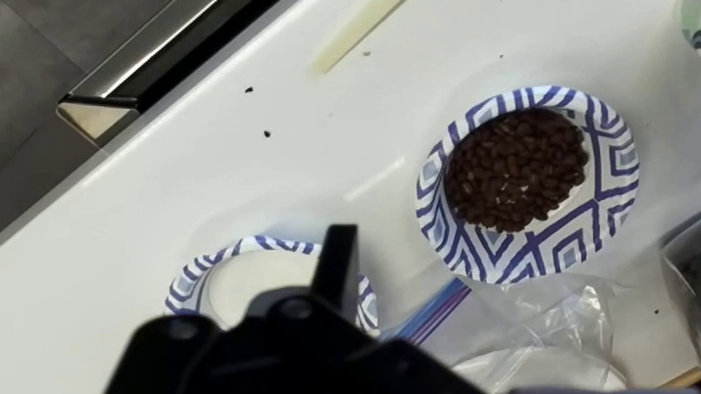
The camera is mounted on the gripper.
blue-and-white patterned paper bowl (x, y): (614, 173)
distance from camera to the spot at (588, 195): 441 mm.
the spot at (127, 55) → the spot at (697, 69) length: 385 mm.
